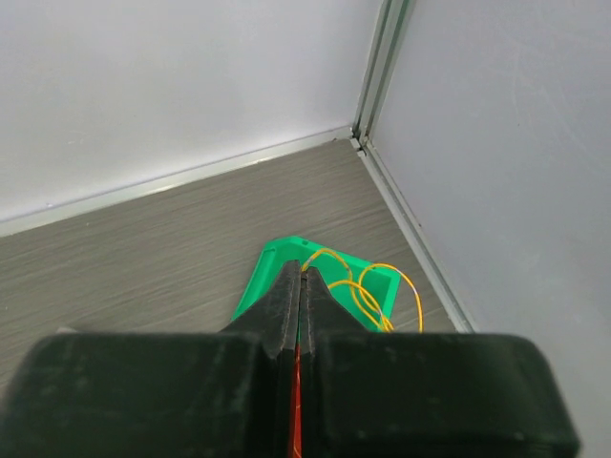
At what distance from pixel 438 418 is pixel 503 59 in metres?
0.426

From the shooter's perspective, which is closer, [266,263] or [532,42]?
[532,42]

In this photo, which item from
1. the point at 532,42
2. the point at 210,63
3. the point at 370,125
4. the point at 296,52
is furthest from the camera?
the point at 370,125

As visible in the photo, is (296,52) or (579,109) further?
(296,52)

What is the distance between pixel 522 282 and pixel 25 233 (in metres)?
0.671

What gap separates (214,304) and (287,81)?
0.333 m

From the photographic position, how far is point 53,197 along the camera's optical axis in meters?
0.556

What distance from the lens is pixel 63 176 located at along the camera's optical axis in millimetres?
531

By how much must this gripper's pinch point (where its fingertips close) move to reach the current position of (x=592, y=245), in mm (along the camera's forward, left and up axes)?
(190, -265, 2)

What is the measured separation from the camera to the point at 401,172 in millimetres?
623

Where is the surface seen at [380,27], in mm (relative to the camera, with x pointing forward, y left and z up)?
(509, -101, 276)

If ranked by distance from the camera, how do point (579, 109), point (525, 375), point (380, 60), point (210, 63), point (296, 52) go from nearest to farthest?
point (525, 375)
point (579, 109)
point (210, 63)
point (296, 52)
point (380, 60)

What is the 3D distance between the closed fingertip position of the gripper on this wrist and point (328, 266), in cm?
34.4

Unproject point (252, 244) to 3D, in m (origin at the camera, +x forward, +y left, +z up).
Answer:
(0.549, 0.080, -0.024)

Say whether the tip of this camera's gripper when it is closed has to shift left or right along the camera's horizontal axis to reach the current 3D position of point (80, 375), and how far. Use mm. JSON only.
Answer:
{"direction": "left", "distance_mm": 17}

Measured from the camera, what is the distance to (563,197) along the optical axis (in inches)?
13.84

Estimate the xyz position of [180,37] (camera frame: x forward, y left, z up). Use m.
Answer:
(0.426, 0.145, 0.219)

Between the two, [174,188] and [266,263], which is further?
[174,188]

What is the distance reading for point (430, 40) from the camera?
458mm

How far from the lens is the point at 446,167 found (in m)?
0.506

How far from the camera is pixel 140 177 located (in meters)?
0.587

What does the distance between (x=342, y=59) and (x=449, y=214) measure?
0.895ft

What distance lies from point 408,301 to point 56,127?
513mm

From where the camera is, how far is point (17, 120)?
0.436m

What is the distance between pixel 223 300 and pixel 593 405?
17.37 inches

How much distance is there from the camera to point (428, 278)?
544mm

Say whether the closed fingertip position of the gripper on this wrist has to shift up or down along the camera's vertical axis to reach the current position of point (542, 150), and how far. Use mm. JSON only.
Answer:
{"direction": "up", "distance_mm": 94}
